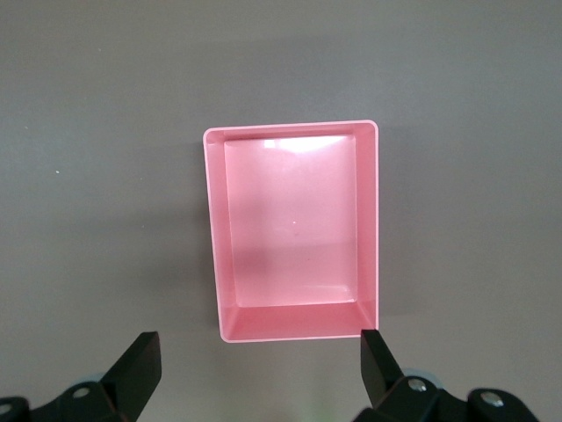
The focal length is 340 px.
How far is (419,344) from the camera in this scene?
0.623 metres

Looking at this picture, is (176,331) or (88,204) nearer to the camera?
(88,204)

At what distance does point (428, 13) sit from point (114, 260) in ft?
2.171

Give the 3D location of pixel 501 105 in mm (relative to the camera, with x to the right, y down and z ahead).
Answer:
(357, -175, 548)

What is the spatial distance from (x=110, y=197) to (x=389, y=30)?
534 millimetres

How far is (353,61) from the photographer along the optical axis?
53.9cm

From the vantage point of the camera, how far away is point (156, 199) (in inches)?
22.81

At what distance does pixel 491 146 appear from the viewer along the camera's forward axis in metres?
0.560

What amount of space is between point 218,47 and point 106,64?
0.598 ft

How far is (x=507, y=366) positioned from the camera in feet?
2.068

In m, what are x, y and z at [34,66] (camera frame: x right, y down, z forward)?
(-0.400, -0.235, 0.543)

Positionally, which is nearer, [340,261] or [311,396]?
[340,261]

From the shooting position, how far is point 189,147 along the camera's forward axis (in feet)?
1.851

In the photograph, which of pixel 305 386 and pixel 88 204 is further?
pixel 305 386

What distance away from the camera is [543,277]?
23.60 inches

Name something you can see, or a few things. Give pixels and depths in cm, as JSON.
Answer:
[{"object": "pink-red rectangular plastic bin", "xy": [294, 229], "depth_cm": 58.8}]

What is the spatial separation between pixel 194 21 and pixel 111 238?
386 mm

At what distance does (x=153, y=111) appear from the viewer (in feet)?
1.819
